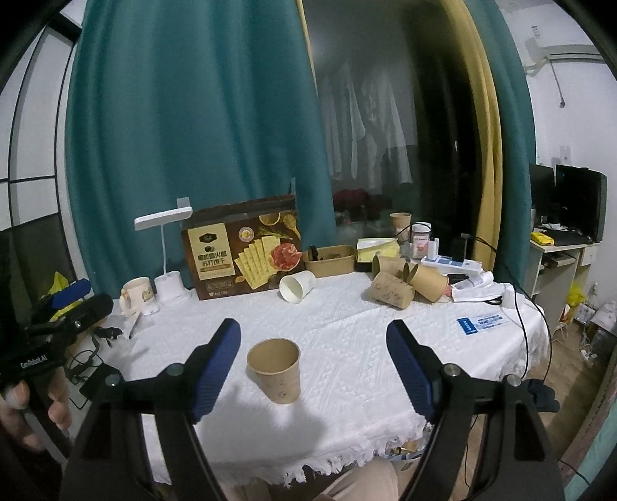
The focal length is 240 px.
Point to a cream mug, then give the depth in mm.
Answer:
(135, 296), 559 mm

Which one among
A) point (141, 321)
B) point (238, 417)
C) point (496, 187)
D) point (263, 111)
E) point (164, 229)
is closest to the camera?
point (238, 417)

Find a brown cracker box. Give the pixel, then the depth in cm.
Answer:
(243, 252), 62.6 cm

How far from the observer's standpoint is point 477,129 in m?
0.769

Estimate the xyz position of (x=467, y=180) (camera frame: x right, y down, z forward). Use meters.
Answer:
(0.770, -0.384, 0.944)

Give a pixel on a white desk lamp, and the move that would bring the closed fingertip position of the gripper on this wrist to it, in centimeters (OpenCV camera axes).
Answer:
(169, 286), offset (-44.1, 5.3, 50.3)

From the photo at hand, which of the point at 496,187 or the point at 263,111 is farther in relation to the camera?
the point at 496,187

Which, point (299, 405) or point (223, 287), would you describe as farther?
point (223, 287)

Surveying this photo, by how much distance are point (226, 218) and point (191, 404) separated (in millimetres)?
584

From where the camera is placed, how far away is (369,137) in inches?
46.97

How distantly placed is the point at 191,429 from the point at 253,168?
29.06 inches

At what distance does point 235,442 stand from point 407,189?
1.495 m

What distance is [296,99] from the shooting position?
22.21 inches

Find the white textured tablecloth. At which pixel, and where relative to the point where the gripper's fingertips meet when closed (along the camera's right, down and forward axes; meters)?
[347,327], offset (0.072, 0.107, 0.340)

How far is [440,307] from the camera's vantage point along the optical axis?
468 mm

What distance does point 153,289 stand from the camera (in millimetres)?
686

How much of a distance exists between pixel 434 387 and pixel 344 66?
146.5 cm

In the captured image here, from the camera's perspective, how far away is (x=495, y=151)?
71.5 cm

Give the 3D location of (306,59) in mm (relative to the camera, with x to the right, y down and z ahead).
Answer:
(-17, -573, 504)

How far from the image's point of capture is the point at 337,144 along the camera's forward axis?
1094 millimetres

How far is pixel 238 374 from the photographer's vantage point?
1.200ft
